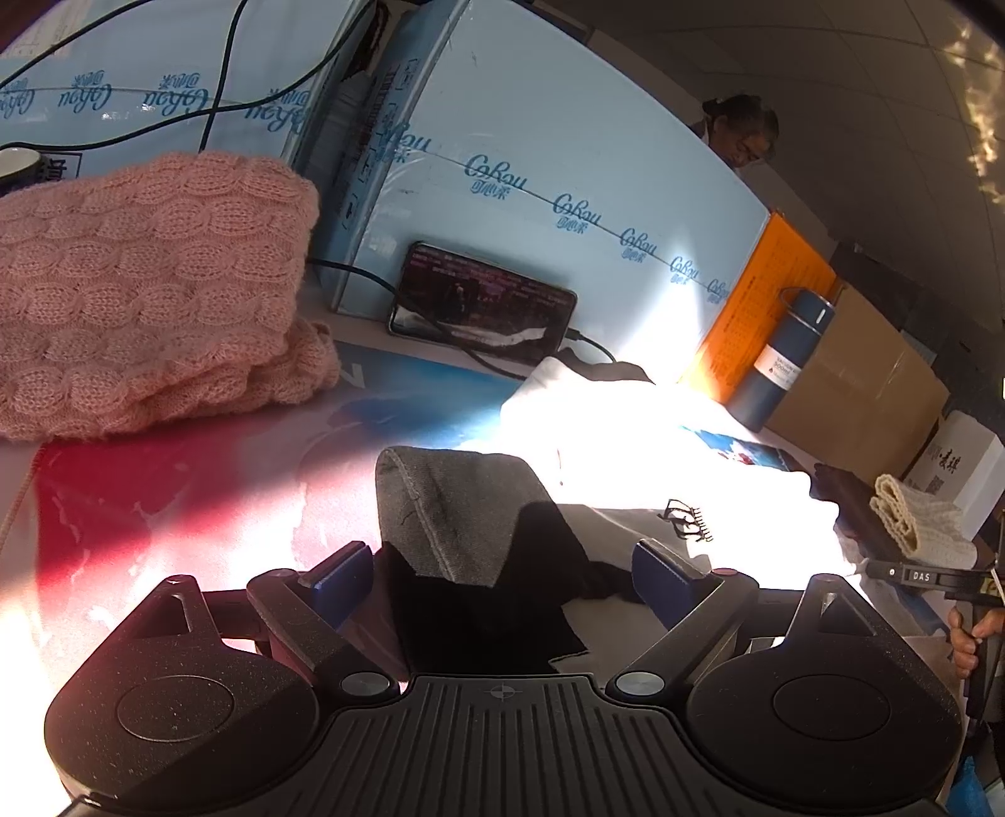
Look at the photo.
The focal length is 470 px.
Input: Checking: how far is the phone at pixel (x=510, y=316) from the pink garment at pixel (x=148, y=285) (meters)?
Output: roughly 0.274 meters
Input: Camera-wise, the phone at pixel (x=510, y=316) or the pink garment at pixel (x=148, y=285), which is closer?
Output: the pink garment
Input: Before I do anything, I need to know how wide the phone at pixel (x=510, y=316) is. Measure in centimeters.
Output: roughly 6.6 centimeters
